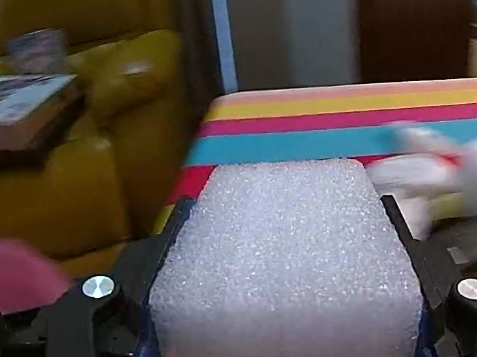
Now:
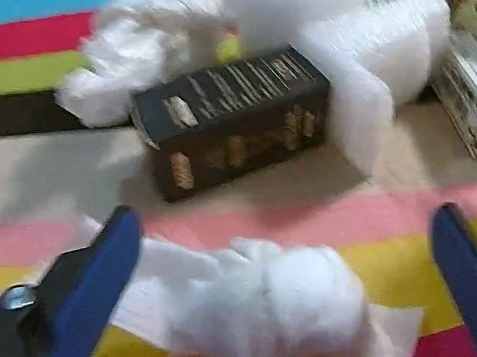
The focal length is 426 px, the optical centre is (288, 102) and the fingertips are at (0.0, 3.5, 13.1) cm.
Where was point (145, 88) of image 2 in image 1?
[420, 239]
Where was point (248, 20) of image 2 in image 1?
[470, 188]
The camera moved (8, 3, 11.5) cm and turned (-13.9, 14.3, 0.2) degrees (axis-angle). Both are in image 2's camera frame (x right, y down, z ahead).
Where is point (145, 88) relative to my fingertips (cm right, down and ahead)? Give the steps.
Same point in image 1: (420, 239)
Lens distortion: too large to triangulate
Depth ≈ 18.2 cm
Right of the camera ≈ -6.3 cm
Down from the camera ≈ -0.6 cm
From the fingertips = (right, down, depth) - fingertips = (-6.3, -0.6, 18.2) - (0.0, 3.5, 13.1) = (-6.3, -4.1, 5.1) cm
Would closing now pinch that exact spot? no
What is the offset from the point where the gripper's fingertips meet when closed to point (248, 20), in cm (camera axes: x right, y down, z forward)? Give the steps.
Same point in image 1: (470, 188)
Lens distortion: too large to triangulate
Depth ≈ 22.8 cm
Right of the camera = (x - centre x) * depth / focal length = (248 - 288) * 22.8 / 426 = -2.1 cm
Down from the camera = (y - centre y) * depth / focal length = (20 - 102) * 22.8 / 426 = -4.4 cm
From the fingertips = (right, down, depth) - fingertips = (-2.1, -4.4, 22.8) - (0.0, 3.5, 13.1) = (-2.1, -7.9, 9.7) cm
Would closing now pinch that exact spot? no
